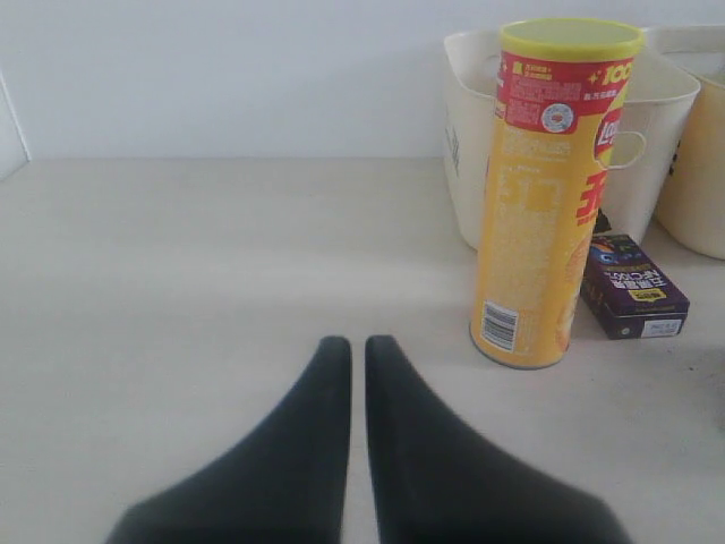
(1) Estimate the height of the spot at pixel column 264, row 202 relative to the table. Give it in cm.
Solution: Its height is 0.0 cm.
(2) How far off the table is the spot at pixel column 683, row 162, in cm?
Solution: Its height is 7.5 cm.
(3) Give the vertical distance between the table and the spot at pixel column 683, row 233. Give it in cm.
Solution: Its height is 1.6 cm.
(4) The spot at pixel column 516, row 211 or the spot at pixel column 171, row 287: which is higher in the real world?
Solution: It's the spot at pixel column 516, row 211.
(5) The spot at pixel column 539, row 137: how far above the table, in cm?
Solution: It's 15.7 cm up.
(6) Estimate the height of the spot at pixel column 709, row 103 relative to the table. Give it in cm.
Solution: It's 12.7 cm up.
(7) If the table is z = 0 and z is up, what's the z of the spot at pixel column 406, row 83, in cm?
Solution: Its height is 8.9 cm.
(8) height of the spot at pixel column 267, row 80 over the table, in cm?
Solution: It's 9.4 cm up.
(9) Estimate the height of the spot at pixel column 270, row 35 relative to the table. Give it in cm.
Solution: Its height is 14.3 cm.
